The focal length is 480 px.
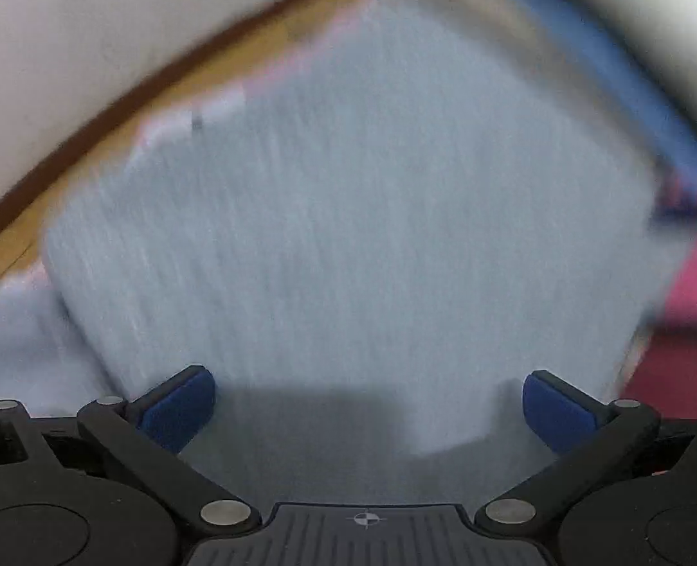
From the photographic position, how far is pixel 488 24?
24.6 centimetres

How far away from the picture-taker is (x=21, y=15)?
0.662 metres

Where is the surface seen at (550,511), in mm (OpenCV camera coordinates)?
(28, 33, 60)

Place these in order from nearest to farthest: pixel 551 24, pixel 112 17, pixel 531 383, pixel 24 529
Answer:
pixel 24 529 → pixel 531 383 → pixel 551 24 → pixel 112 17

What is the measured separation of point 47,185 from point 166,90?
37.3cm

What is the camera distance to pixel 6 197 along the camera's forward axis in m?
0.888

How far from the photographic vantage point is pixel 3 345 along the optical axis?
17.3 cm

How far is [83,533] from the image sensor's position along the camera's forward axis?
2.02 inches

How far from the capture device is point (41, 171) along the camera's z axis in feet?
3.053

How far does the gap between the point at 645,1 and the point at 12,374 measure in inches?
13.99

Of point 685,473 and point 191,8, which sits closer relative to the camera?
point 685,473

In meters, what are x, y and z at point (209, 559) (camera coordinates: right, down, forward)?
(-0.018, 0.034, 0.052)

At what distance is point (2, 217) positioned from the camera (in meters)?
0.907

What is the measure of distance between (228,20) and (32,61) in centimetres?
51.3

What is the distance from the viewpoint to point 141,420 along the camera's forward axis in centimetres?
9.6

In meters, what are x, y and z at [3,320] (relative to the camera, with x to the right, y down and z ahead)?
(-0.153, 0.018, 0.175)

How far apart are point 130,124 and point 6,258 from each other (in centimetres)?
43.0

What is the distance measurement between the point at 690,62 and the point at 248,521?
0.277 meters

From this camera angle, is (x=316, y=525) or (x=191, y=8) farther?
(x=191, y=8)

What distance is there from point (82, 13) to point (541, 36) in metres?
0.943

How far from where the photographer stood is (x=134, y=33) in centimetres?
90.3

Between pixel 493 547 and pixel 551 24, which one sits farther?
pixel 551 24

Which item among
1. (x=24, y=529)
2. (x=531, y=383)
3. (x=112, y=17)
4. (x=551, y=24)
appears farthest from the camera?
(x=112, y=17)
